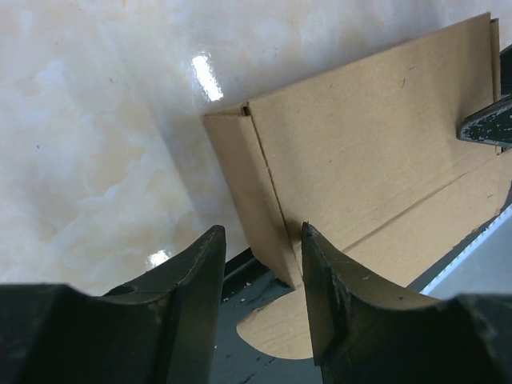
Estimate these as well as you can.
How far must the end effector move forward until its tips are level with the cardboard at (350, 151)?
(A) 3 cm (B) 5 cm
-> (A) 3 cm
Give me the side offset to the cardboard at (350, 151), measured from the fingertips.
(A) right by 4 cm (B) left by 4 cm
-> (A) right by 4 cm
